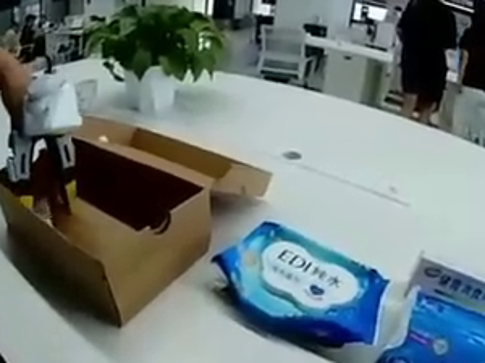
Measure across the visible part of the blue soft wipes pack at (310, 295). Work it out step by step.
Actual span ≈ 17.3 cm
Edge pixels: (222, 253), (376, 327)
Apparent span = √((376 − 222)² + (327 − 253)²) = 171 px
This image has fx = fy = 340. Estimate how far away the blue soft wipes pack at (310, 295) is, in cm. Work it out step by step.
Depth = focal length × actual span / apparent span = 340 × 17.3 / 171 = 34.4 cm
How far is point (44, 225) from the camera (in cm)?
30.4
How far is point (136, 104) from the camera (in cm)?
86.2
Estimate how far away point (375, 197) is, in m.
0.581
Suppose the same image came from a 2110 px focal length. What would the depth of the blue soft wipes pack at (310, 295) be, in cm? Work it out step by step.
Depth = focal length × actual span / apparent span = 2110 × 17.3 / 171 = 213.5 cm
